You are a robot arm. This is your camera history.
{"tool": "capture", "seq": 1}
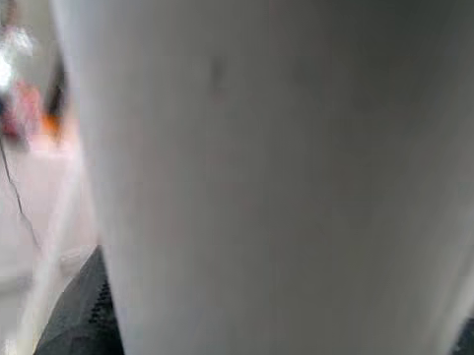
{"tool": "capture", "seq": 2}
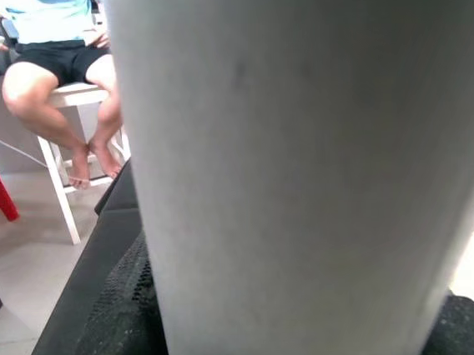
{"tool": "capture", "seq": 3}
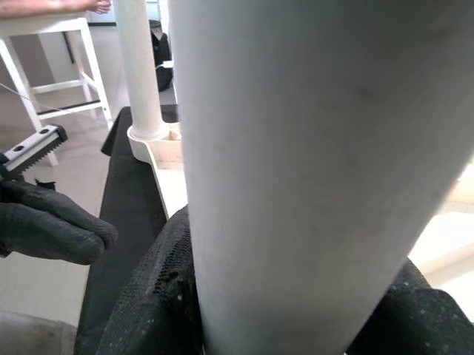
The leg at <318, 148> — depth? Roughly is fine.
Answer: About 45 mm.
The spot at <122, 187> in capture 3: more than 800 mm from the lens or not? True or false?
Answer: False.
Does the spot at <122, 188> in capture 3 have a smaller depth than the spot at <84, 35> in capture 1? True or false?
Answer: False.
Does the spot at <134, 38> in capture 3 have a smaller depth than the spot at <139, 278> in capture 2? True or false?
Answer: False.
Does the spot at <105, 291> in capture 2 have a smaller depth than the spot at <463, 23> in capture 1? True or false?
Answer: False.
